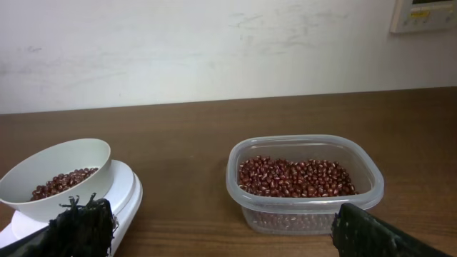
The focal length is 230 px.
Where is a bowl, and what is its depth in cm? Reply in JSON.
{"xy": [267, 213], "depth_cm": 22.0}
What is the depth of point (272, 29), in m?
0.536
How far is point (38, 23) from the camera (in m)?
0.560
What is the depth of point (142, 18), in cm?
54.2
